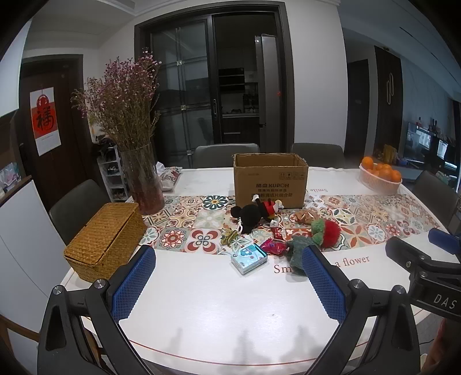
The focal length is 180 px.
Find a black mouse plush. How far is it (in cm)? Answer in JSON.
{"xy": [248, 214], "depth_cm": 49.6}
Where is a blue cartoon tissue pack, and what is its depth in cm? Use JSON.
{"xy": [247, 258], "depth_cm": 38.2}
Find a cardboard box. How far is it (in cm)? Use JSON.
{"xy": [274, 176], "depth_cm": 51.9}
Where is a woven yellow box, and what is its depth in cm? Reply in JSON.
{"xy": [104, 245], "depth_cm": 33.9}
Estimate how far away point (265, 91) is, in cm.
159.8
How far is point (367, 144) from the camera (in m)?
2.317
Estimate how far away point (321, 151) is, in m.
0.920
